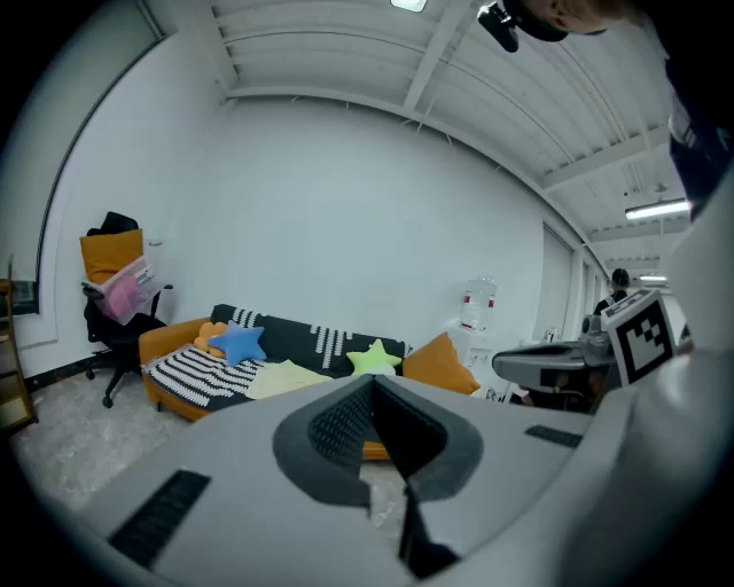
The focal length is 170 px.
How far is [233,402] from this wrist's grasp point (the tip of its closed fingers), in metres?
0.85

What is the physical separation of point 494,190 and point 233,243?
8.274ft

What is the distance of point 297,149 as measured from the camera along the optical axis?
3.807 feet

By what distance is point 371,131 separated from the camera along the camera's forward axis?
4.093ft

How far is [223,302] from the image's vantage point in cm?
111.3

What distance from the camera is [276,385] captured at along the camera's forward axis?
77.5 centimetres

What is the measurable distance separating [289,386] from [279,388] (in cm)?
5.5

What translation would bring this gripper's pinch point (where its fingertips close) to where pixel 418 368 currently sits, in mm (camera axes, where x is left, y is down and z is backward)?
(-280, 403, -852)

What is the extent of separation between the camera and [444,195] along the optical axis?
1.36 m

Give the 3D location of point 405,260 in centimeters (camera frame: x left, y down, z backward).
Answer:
(-27.8, -24.6, -131.8)

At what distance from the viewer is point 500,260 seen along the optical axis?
4.811 feet

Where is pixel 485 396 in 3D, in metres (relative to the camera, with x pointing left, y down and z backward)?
(-1.198, 1.077, -1.432)

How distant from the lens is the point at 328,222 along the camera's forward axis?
1.22 metres

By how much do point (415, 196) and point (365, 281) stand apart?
32.98 inches

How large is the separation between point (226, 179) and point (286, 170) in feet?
1.82

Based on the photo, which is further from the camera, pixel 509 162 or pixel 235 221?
pixel 509 162

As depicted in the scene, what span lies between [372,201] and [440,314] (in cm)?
107.9

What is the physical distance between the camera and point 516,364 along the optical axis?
0.13 metres

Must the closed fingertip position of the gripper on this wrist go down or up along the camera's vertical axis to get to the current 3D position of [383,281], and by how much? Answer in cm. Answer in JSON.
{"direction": "up", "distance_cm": 13.5}

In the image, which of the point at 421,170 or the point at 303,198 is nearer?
the point at 303,198

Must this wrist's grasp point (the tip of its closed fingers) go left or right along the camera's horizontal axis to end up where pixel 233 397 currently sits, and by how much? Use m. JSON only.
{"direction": "left", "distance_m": 0.615}

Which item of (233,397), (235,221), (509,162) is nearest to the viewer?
(233,397)

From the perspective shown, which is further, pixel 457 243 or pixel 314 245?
pixel 457 243

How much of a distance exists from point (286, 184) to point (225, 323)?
1158 millimetres

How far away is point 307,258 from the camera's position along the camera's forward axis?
3.969ft

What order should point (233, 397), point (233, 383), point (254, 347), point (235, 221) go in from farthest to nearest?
point (235, 221) → point (254, 347) → point (233, 383) → point (233, 397)

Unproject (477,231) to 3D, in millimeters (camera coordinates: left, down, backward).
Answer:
(-1009, -575, -1416)
